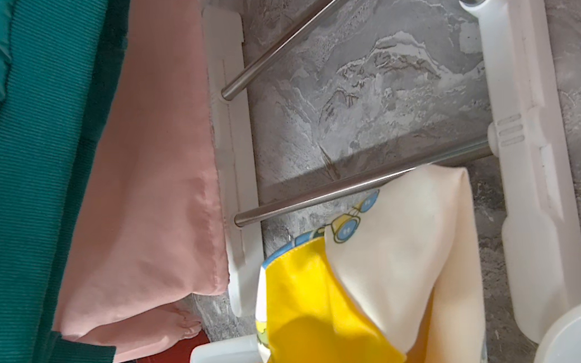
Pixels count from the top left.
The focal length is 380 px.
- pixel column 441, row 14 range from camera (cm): 29.1
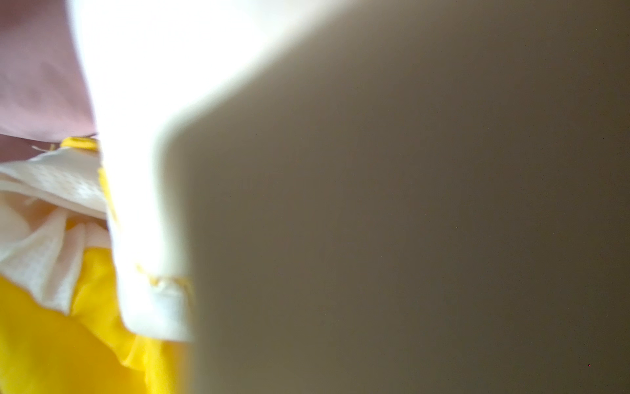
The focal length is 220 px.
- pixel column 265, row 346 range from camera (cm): 9.3
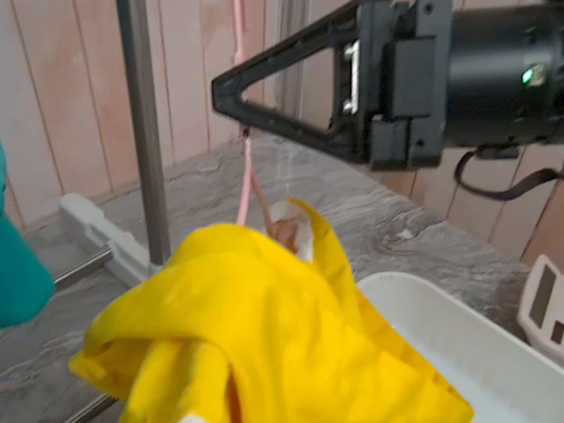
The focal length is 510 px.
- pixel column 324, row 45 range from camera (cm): 23.5
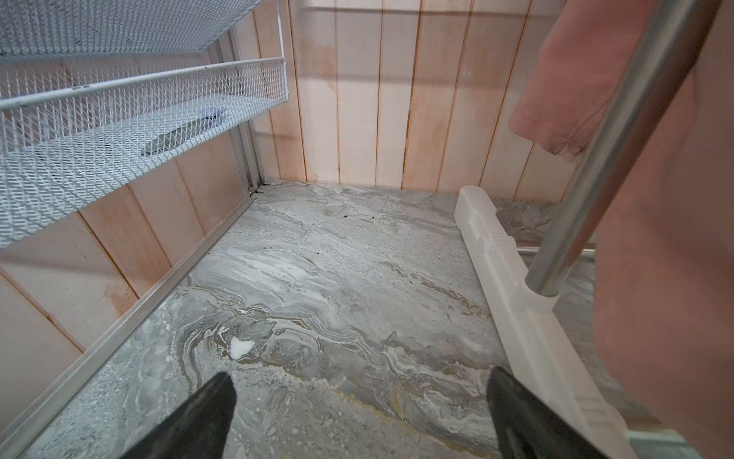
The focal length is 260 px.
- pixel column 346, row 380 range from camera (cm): 19.8
